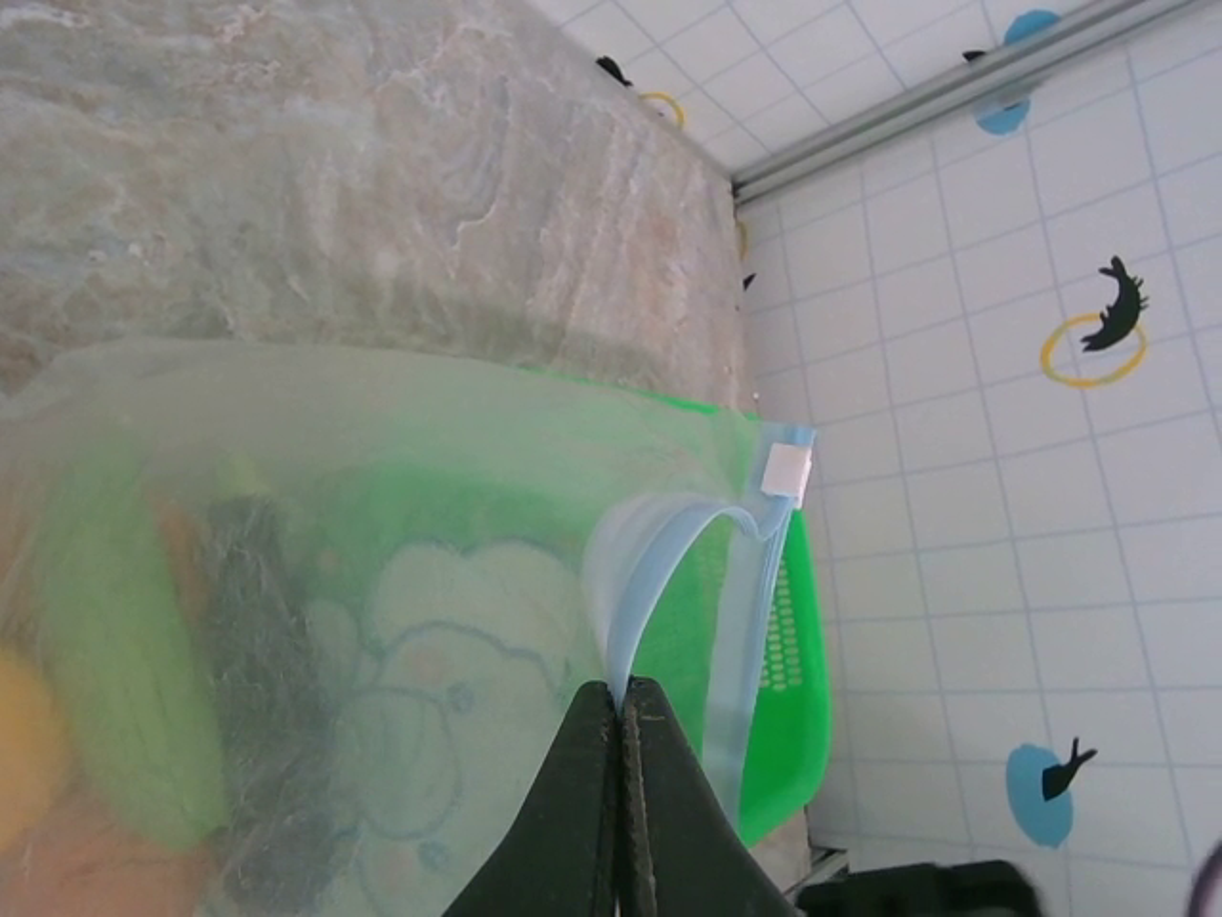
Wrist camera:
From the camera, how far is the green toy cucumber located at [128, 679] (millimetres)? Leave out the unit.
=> 265
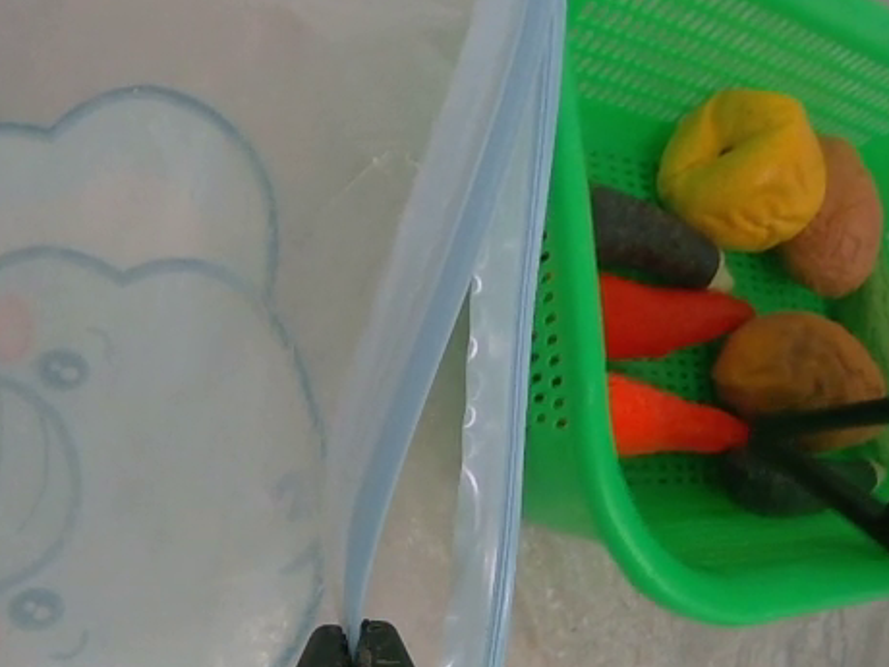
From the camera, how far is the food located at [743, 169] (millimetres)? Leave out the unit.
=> 351
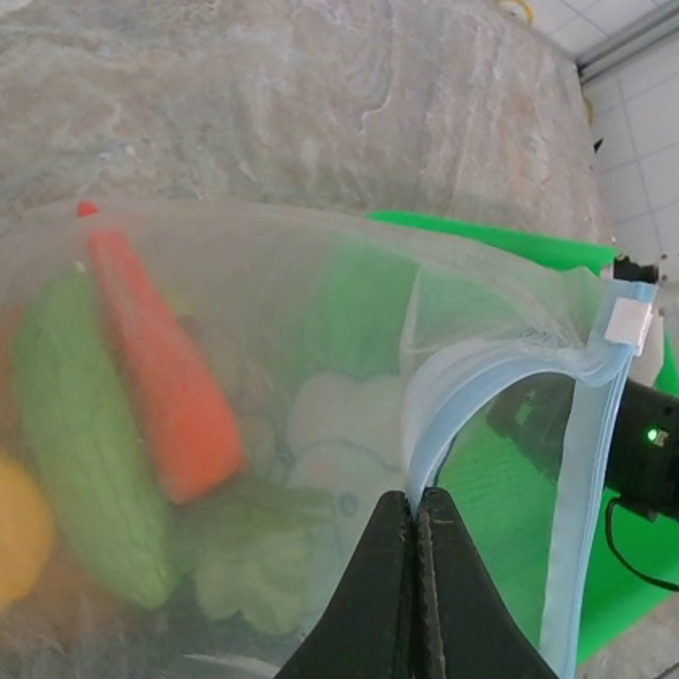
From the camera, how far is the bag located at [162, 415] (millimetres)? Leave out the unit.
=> 261
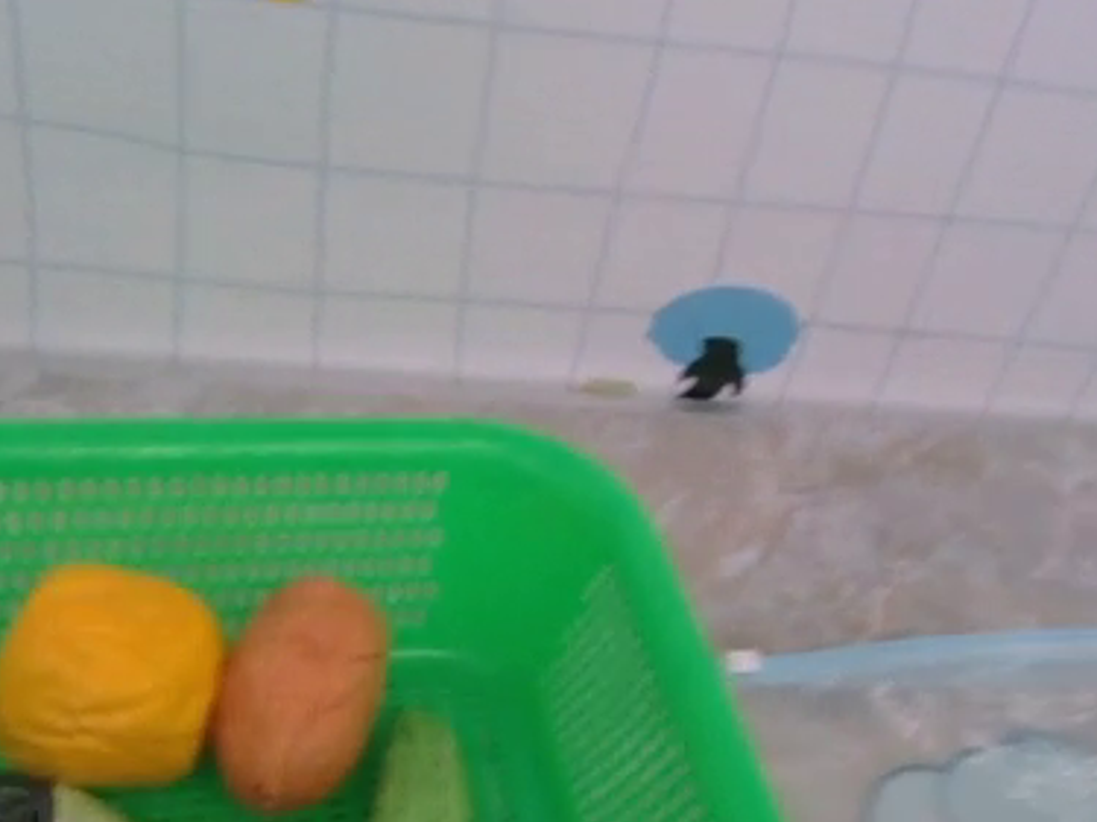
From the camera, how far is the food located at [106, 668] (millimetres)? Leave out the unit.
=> 358
